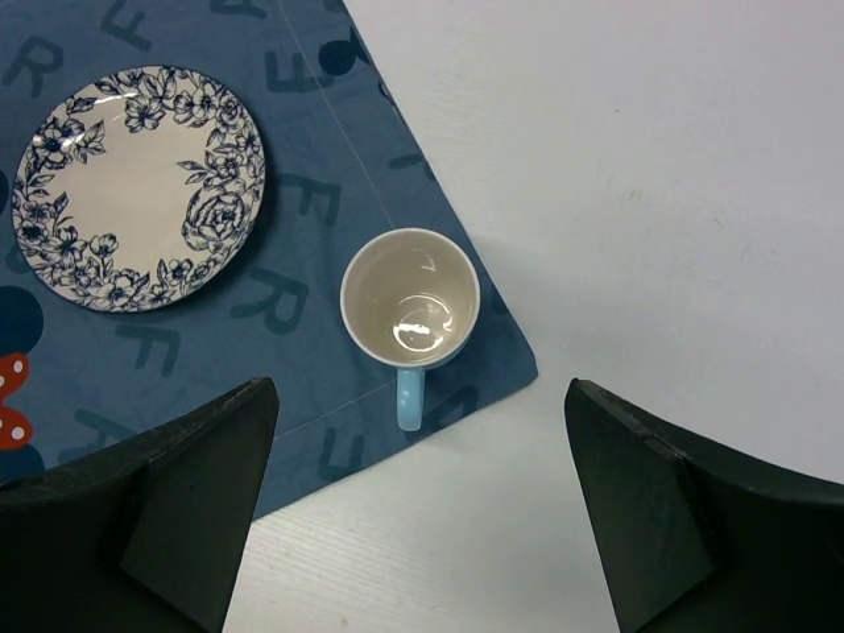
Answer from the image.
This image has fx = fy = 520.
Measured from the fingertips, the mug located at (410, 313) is 25.3 centimetres away.
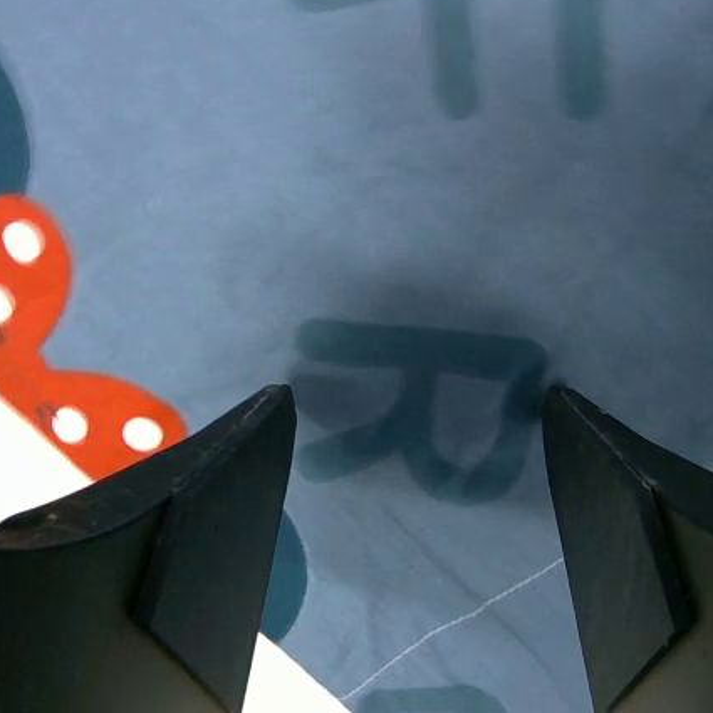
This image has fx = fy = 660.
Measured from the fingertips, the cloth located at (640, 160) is 6.9 centimetres away.
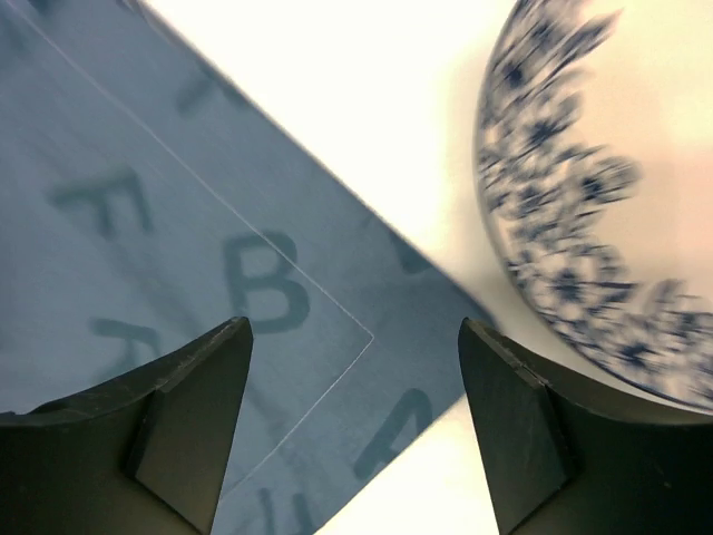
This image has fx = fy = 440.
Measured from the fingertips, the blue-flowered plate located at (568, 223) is 11.3 centimetres away.
